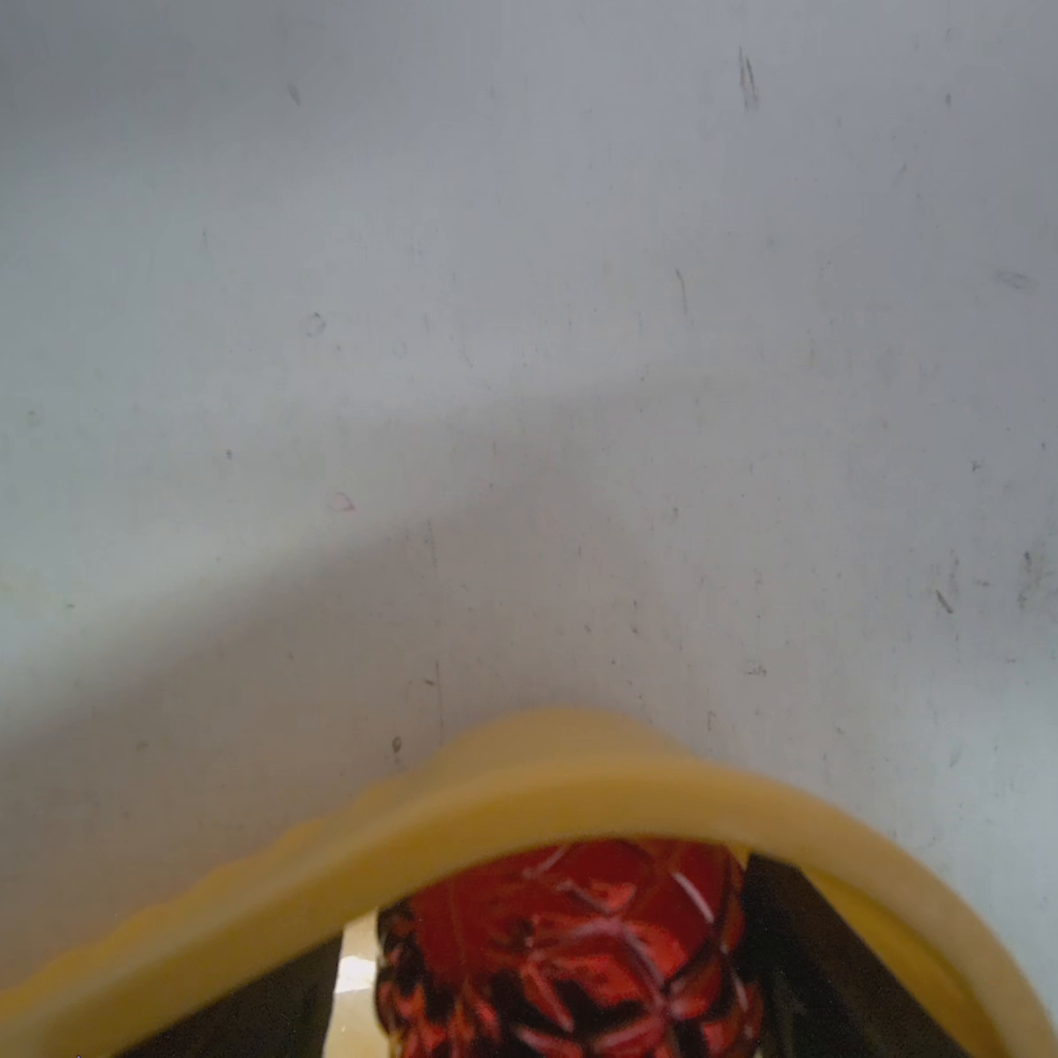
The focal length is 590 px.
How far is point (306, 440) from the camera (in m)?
0.117
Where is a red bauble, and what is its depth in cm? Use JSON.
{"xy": [574, 942], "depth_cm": 7.3}
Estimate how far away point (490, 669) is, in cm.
11.8
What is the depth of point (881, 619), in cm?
12.3
